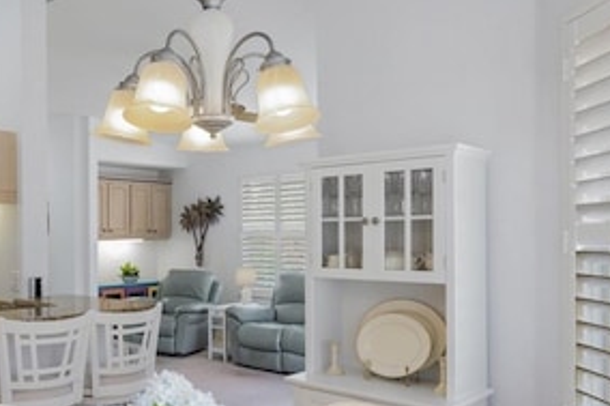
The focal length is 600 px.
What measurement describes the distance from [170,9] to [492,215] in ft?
9.51

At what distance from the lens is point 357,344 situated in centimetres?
276

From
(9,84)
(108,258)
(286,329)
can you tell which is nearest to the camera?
(9,84)

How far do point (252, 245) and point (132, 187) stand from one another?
77.9 inches

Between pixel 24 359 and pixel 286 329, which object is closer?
pixel 24 359

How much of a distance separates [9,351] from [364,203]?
1835mm

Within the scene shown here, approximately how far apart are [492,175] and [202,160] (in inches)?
255

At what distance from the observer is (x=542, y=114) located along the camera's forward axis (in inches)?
101

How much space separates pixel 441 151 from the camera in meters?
2.43

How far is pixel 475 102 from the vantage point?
8.88 ft

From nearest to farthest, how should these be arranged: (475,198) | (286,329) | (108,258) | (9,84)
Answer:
(475,198)
(9,84)
(286,329)
(108,258)

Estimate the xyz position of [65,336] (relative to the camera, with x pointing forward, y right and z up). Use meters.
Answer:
(2.80, -1.19, -0.66)

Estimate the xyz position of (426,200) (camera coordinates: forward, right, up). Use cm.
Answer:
(248, 47, 0)

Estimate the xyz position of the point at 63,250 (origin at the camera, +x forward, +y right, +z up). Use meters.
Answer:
(6.94, -2.96, -0.58)

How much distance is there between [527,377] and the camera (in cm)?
254

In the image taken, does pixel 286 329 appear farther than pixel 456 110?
Yes

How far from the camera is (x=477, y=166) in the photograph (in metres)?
2.60

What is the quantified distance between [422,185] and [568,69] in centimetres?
65

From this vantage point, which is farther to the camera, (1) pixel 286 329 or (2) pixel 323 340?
(1) pixel 286 329

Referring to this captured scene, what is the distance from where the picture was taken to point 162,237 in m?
8.86

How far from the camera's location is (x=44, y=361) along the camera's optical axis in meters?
3.05

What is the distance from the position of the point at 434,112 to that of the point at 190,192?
650cm

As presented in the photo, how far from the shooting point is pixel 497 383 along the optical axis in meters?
2.61
